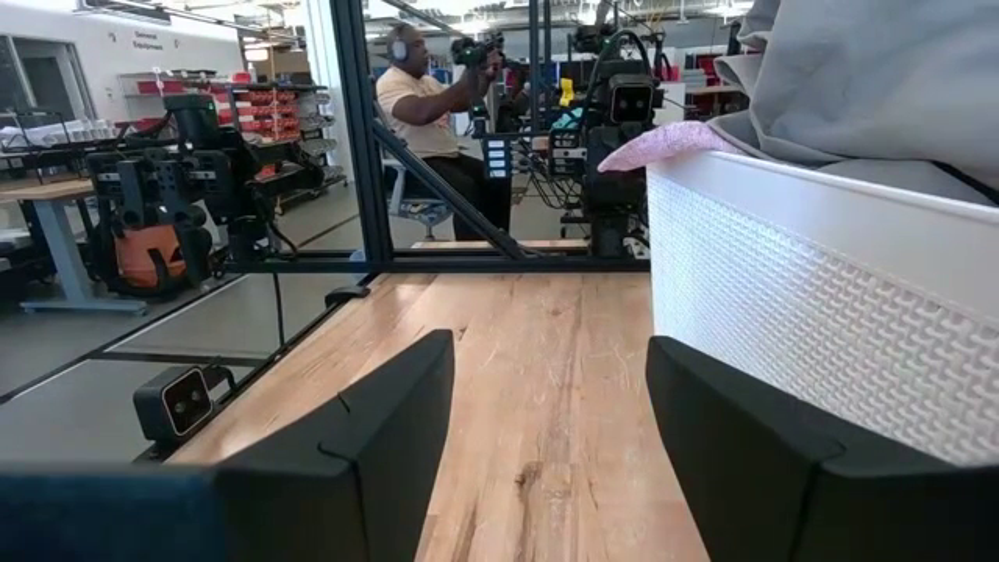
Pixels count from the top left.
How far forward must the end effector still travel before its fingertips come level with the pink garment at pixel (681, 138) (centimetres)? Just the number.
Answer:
17.3
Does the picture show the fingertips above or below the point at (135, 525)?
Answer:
above
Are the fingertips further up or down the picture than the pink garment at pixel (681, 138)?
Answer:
down
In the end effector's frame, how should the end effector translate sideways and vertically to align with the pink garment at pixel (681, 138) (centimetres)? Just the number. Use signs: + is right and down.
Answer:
+8.3, -3.4
